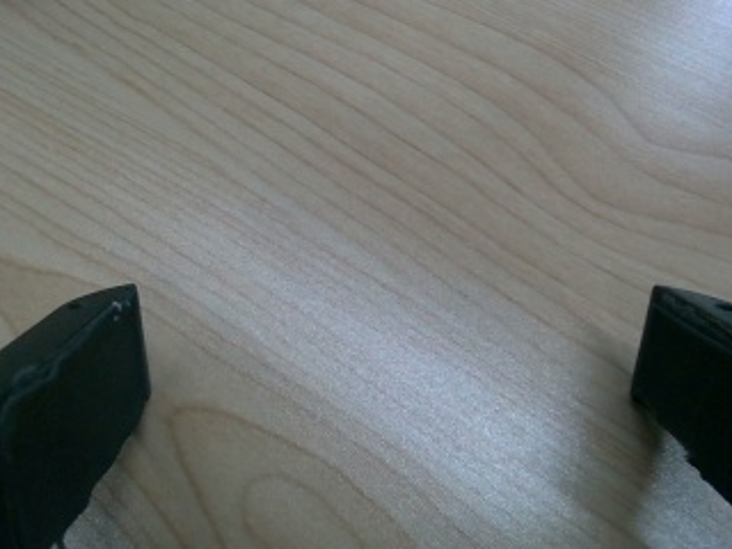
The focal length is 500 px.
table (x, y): [353, 172]
